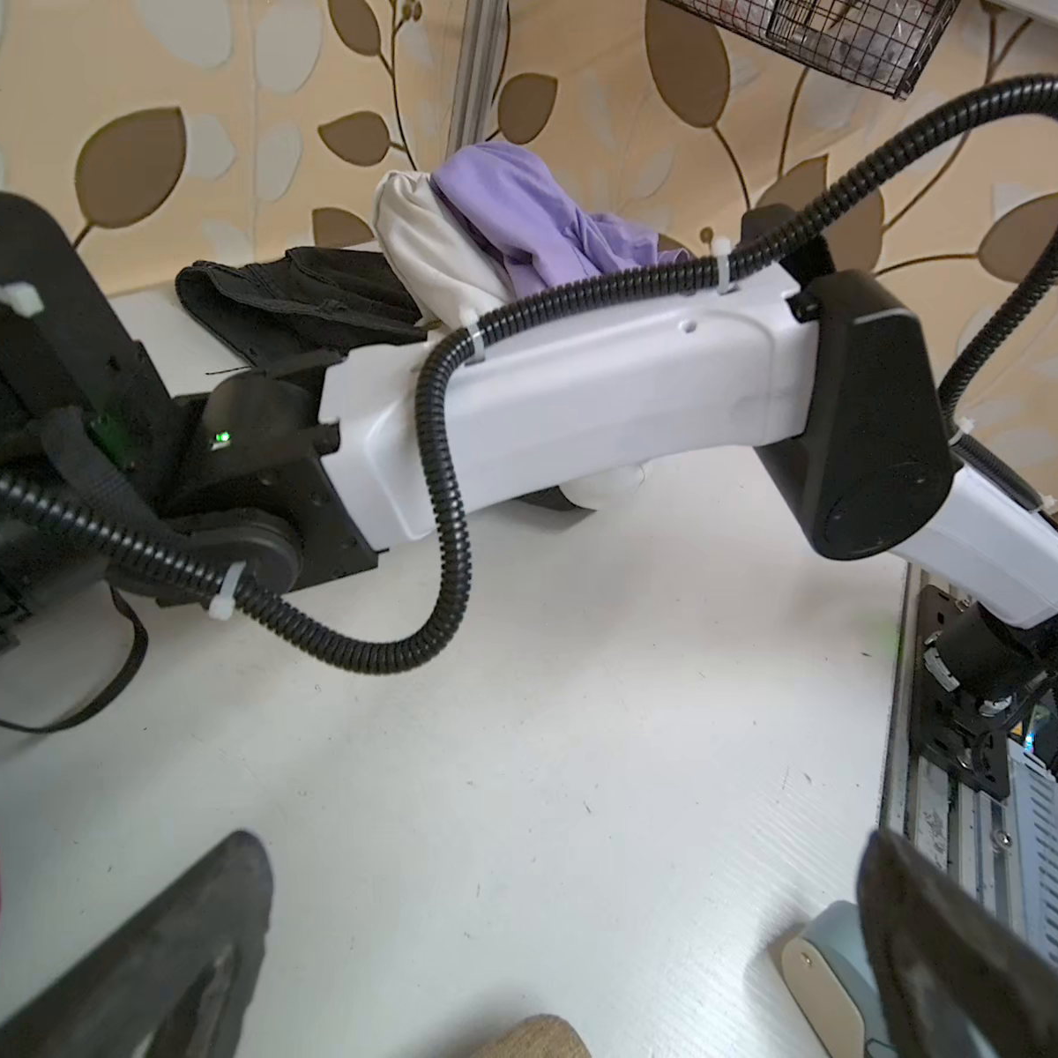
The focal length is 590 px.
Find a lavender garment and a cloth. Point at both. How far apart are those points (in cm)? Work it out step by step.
Lavender garment: pixel (554, 244), depth ≈ 41.3 cm
Cloth: pixel (454, 280), depth ≈ 42.2 cm
Gap across the image ≈ 7.4 cm
Depth gap = 42.2 - 41.3 = 0.9 cm
Distance = sqrt(gap across the image^2 + depth gap^2) = sqrt(7.4^2 + 0.9^2) = 7.5 cm
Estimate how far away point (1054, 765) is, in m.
0.451
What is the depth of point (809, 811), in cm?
36.6
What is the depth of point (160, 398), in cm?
21.9
